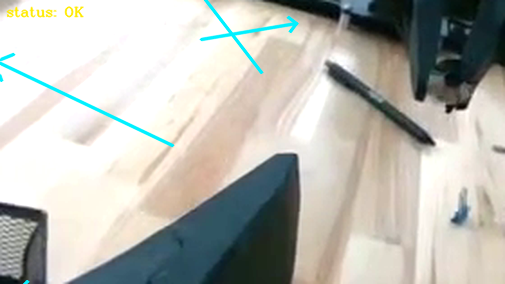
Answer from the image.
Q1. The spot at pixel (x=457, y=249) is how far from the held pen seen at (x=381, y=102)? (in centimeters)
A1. Roughly 17.4 cm.

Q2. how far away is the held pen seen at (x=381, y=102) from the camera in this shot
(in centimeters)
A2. Roughly 51.4 cm.

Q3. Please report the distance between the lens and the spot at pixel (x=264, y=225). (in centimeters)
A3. Roughly 8.2 cm.

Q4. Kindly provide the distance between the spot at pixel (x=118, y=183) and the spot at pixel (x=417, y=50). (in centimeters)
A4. Roughly 22.8 cm.

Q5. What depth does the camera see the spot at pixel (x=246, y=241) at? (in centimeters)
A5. Roughly 7.6 cm.

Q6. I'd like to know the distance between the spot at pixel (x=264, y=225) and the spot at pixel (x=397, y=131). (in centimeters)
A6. Roughly 42.5 cm.

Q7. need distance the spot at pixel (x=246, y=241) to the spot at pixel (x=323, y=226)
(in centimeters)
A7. Roughly 31.1 cm.

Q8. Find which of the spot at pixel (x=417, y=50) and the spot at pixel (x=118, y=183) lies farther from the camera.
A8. The spot at pixel (x=118, y=183).

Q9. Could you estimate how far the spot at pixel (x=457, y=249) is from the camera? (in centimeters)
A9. Roughly 37.7 cm.

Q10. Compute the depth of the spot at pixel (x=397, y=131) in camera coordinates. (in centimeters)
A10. Roughly 48.9 cm.

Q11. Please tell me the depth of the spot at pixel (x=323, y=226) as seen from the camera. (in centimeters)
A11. Roughly 38.0 cm.

